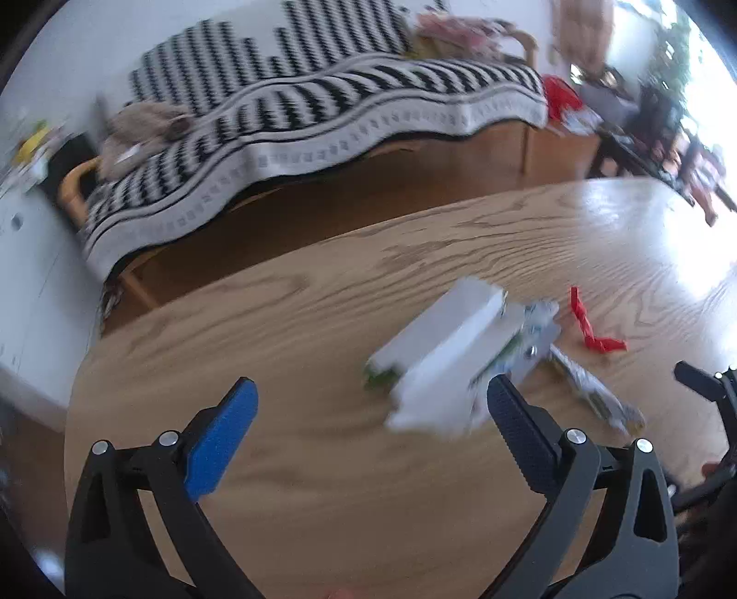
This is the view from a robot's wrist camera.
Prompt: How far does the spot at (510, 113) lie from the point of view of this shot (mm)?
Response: 724 millimeters

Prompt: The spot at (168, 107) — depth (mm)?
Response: 669 millimeters

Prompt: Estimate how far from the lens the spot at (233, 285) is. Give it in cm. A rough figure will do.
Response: 28 centimeters

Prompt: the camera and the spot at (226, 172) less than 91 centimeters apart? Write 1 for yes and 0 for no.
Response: 1

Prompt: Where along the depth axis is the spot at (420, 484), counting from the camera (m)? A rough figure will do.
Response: 0.16 meters

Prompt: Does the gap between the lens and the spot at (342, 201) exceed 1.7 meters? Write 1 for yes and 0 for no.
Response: 0

